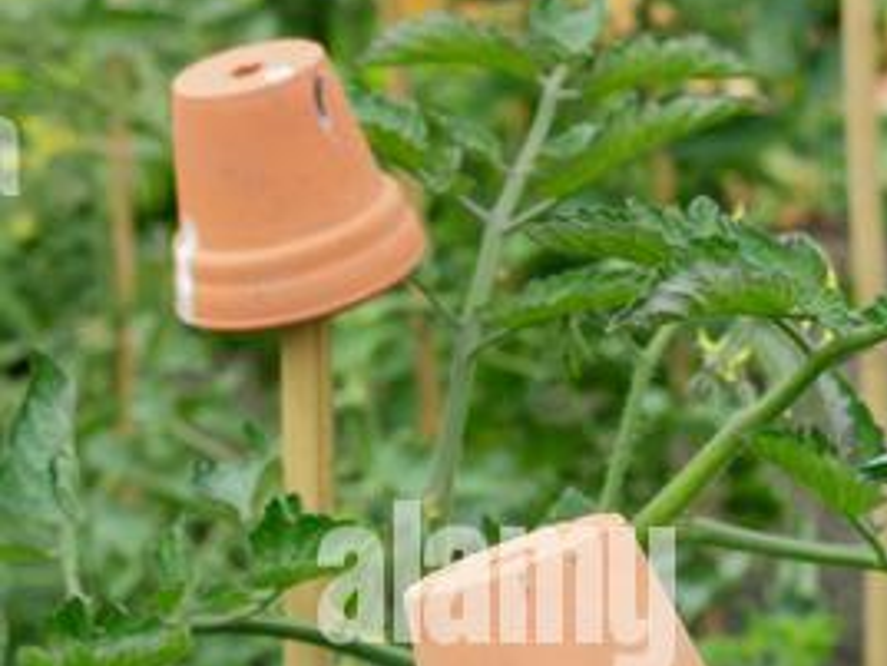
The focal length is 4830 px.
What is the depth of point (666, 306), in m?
1.137
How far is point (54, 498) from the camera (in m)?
1.302
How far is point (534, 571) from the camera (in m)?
1.070
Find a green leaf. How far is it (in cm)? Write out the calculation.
Pixel: (756, 286)
Edges: (647, 299), (832, 279)
Apparent size = sqrt((832 - 647)^2 + (299 - 279)^2) = 186 px
Real size: about 4.4 cm
Depth = focal length * real size / apparent size = 4830 * 4.4 / 186 = 114.3 cm
